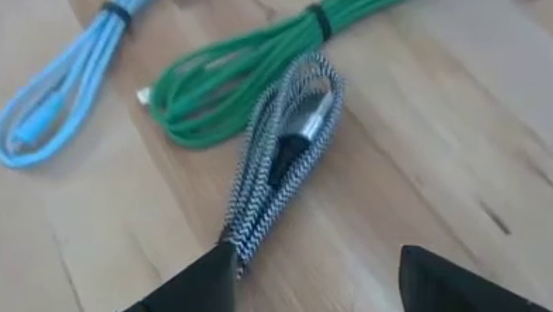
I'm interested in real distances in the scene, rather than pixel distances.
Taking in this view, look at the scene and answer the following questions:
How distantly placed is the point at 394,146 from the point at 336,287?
60mm

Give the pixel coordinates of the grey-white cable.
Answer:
(284,168)

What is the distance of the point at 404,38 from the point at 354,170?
7.1 centimetres

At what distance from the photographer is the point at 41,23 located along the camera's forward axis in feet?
0.74

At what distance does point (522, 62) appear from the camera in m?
0.20

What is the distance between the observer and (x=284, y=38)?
0.20 m

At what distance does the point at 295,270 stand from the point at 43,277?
0.09 metres

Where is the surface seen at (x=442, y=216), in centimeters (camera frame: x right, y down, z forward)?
(5.8, 2.1, 16.2)

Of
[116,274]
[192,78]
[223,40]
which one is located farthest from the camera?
[223,40]

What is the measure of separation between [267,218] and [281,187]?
0.039 ft

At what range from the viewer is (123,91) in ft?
0.65

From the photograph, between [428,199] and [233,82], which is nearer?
[428,199]

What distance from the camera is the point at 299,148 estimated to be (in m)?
0.16

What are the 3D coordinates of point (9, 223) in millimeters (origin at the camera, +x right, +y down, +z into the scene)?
(-99, 25, 169)

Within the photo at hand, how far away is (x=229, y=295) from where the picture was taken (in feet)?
0.30

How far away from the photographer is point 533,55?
198 millimetres

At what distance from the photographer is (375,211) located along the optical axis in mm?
164

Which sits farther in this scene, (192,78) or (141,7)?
(141,7)
